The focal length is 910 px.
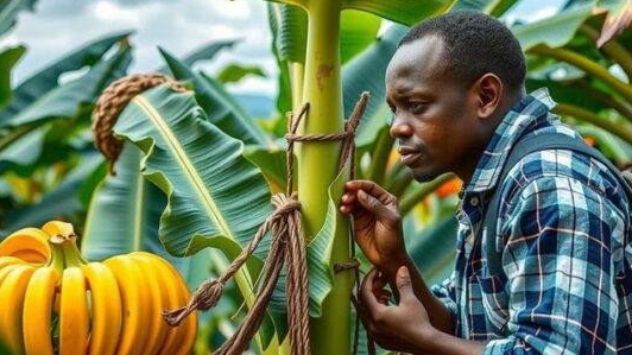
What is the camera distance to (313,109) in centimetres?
156

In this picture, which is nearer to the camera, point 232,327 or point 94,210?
point 94,210

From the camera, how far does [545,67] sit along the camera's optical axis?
3.21 m

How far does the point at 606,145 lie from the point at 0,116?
2478 millimetres

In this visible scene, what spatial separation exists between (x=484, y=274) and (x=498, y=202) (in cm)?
12

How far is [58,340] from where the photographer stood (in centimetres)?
136

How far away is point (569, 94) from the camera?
120 inches

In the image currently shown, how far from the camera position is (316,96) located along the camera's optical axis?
1.56 meters

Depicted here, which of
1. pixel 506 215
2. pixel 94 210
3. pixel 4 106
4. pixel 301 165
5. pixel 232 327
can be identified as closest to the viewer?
pixel 506 215

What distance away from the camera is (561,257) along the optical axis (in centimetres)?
119

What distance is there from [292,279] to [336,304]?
0.44 ft

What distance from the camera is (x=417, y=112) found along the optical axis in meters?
1.38

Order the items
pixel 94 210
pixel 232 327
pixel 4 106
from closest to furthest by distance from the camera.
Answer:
1. pixel 94 210
2. pixel 4 106
3. pixel 232 327

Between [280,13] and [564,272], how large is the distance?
882 millimetres

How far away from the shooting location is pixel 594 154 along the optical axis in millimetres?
1304

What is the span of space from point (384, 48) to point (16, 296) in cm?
134

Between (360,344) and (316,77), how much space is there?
1.72ft

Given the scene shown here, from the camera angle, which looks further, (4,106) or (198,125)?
(4,106)

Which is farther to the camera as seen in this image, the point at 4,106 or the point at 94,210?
the point at 4,106

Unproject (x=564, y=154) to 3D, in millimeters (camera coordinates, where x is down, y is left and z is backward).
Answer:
(-32, -347, -1272)

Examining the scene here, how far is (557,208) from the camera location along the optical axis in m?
1.20

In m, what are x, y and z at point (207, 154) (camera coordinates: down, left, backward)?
(-0.04, 0.21, -1.74)

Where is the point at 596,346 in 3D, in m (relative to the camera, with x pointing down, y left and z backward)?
(0.22, -0.37, -1.19)
